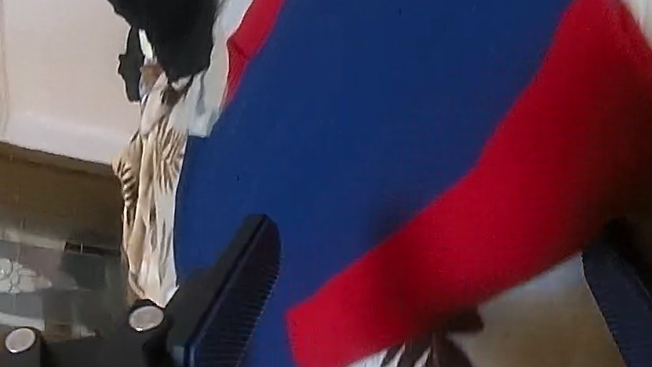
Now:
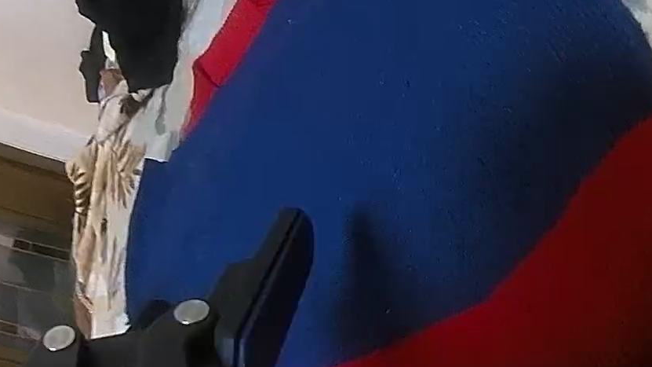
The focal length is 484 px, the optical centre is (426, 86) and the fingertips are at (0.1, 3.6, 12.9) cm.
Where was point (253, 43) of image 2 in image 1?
[279, 17]
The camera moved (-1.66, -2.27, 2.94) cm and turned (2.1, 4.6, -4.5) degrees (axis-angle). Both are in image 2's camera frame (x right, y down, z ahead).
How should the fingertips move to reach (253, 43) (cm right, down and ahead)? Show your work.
Match in image 1: (279, 17)
Lens distortion: too large to triangulate
Depth by eye: about 28.3 cm
Right of the camera: about -10.6 cm
Down from the camera: about -2.7 cm
From the fingertips = (right, down, depth) - fingertips = (-10.6, -2.7, 28.3) - (0.1, 3.6, 12.9) = (-10.7, -6.3, 15.4) cm
Between the fingers? no
